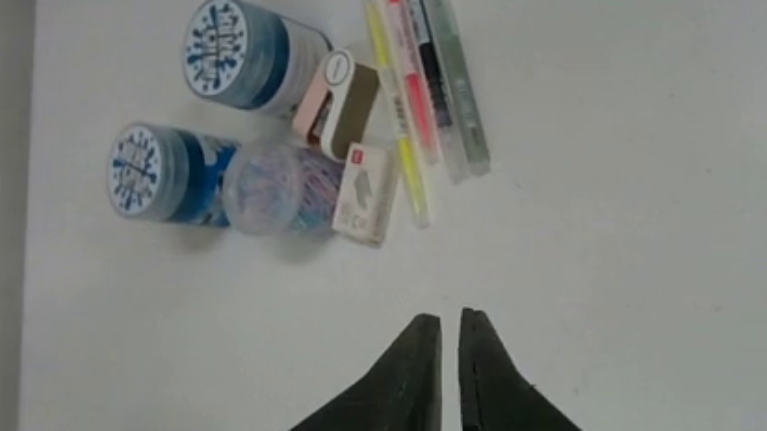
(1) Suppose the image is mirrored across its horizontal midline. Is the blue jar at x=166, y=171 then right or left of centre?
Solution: left
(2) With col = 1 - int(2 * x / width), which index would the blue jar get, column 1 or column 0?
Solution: column 1
